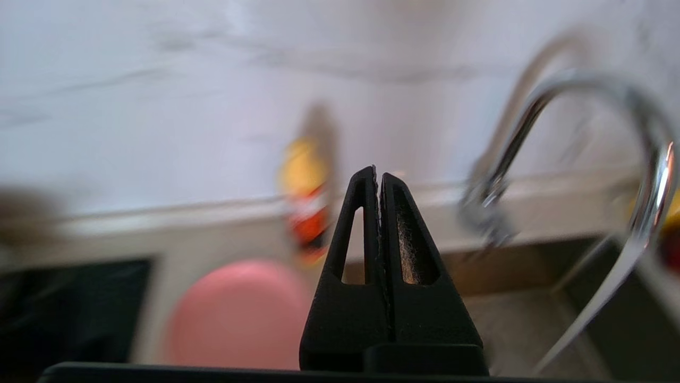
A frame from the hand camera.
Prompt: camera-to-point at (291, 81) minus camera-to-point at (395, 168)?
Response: -0.154 meters.

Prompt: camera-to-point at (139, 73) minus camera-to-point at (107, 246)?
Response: -0.195 meters.

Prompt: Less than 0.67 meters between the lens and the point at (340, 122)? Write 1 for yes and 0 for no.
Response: 1

